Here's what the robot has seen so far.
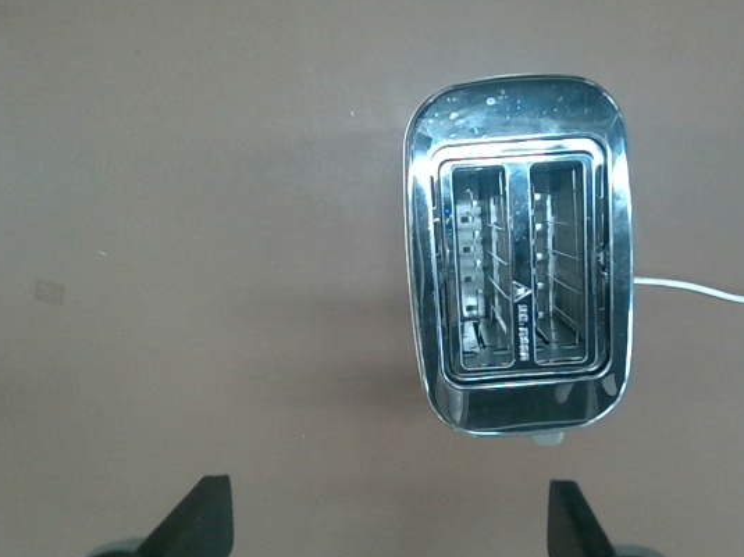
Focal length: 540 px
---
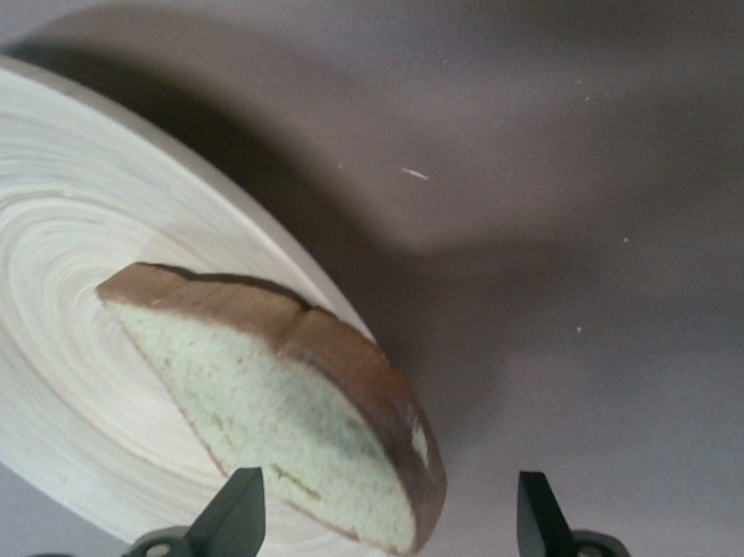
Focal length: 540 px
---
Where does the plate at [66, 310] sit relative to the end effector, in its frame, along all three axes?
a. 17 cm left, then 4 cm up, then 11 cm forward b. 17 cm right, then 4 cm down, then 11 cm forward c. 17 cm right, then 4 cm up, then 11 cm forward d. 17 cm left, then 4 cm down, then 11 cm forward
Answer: a
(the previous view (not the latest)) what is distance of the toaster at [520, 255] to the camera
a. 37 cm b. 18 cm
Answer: a
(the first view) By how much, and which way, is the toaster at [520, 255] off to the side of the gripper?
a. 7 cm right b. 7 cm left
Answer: a
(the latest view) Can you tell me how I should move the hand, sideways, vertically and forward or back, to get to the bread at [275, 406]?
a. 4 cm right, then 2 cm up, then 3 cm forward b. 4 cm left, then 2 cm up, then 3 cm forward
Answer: b
